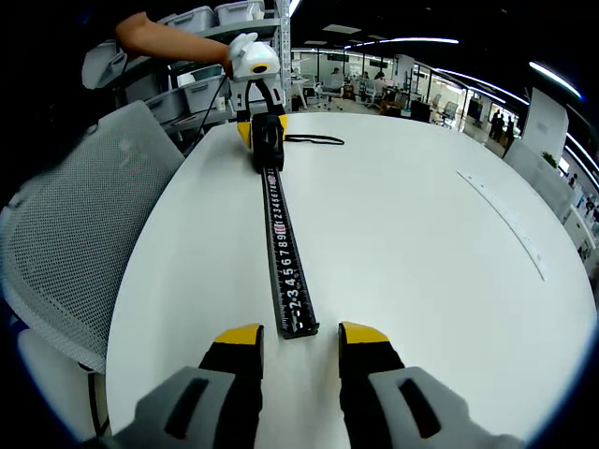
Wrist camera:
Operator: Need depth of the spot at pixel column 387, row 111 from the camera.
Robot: Approximately 356.2 cm.
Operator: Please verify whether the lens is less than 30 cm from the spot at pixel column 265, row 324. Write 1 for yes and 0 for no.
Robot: 1
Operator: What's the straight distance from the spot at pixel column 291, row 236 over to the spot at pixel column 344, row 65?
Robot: Around 624.0 cm, point to point.
